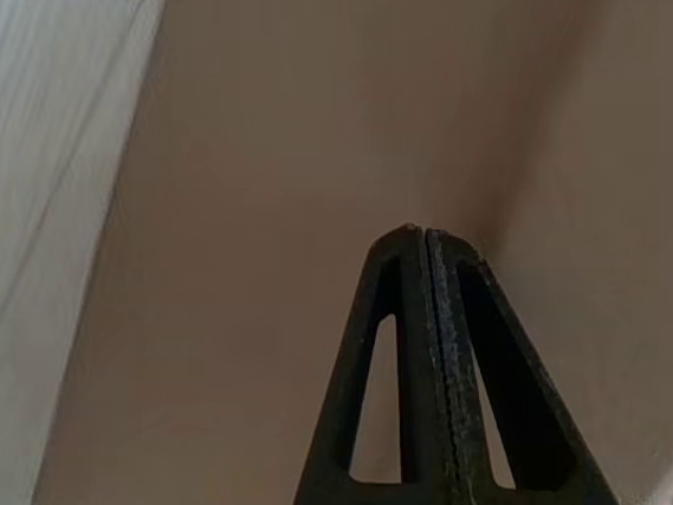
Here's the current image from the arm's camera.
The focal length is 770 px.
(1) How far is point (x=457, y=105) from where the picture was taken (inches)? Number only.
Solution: 6.1
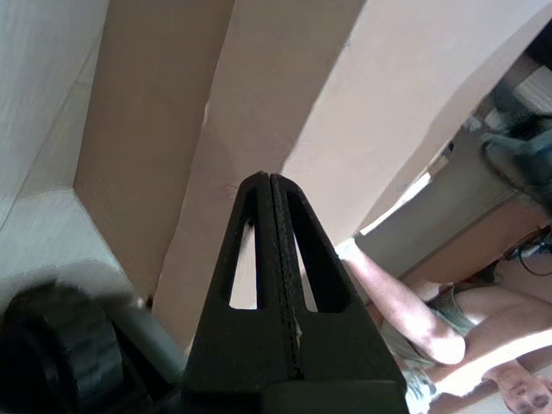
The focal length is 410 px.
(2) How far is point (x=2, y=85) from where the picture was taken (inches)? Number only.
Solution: 8.5
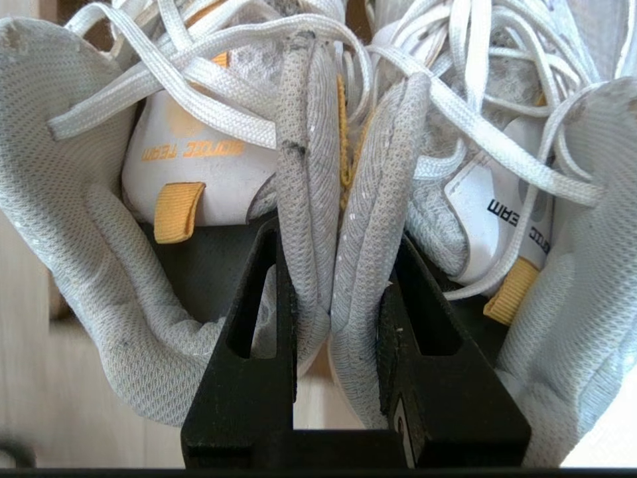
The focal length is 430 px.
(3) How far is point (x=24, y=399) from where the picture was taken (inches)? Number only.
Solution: 21.8
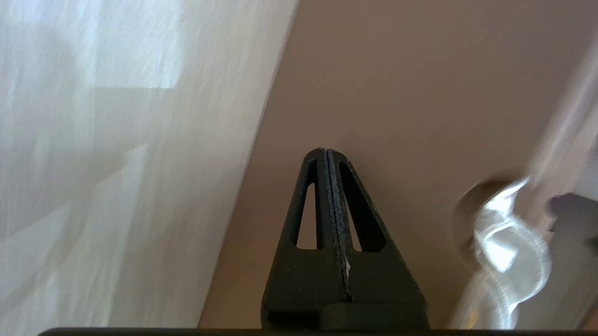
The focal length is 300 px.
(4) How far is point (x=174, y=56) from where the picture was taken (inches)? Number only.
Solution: 5.2
